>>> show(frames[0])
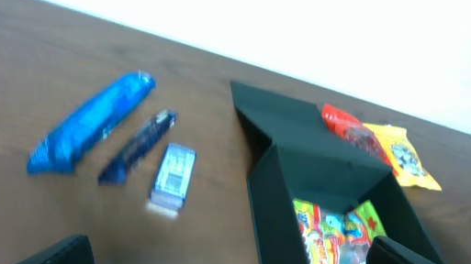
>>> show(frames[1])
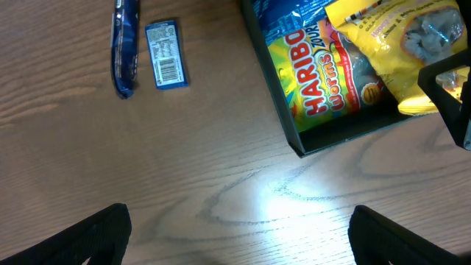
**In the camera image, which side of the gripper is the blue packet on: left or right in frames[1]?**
Left.

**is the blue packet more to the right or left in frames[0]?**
Left.

